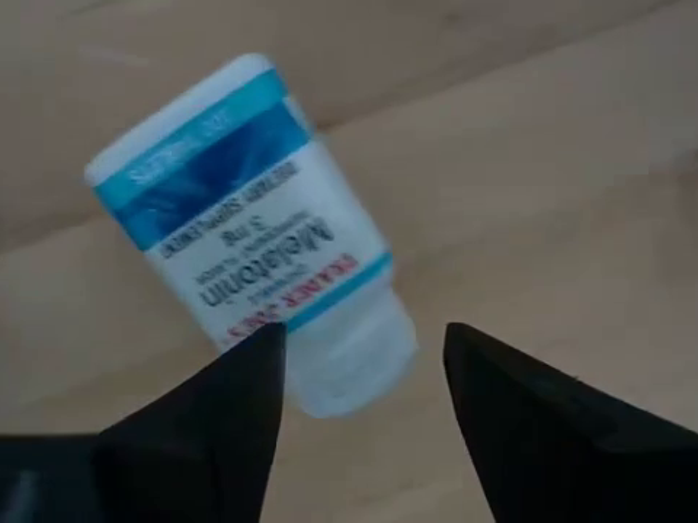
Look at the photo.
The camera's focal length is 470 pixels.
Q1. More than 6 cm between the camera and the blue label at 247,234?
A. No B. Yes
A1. B

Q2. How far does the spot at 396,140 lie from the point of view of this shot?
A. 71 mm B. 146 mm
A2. B

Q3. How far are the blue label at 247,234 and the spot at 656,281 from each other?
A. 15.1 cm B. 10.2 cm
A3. A

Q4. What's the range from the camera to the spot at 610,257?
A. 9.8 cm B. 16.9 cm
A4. B

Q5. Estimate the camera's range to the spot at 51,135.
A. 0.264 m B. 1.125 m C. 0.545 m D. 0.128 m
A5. D

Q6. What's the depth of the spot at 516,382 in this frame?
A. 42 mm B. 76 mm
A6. B

